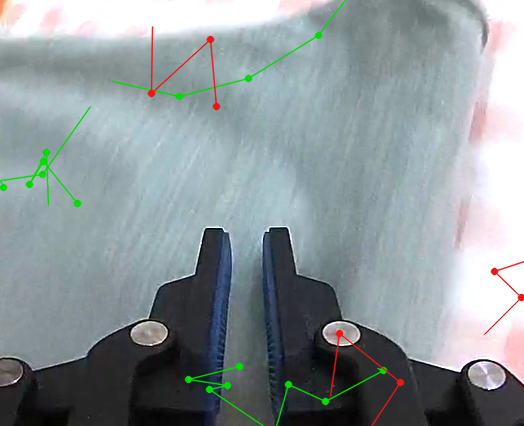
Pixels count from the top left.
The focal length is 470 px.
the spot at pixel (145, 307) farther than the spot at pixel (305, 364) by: 2 inches
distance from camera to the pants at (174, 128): 6 inches
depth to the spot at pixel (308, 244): 5 inches
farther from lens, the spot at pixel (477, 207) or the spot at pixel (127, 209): the spot at pixel (127, 209)
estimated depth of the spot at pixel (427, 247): 5 inches
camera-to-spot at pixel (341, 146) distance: 5 inches
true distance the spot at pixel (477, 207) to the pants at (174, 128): 4 inches
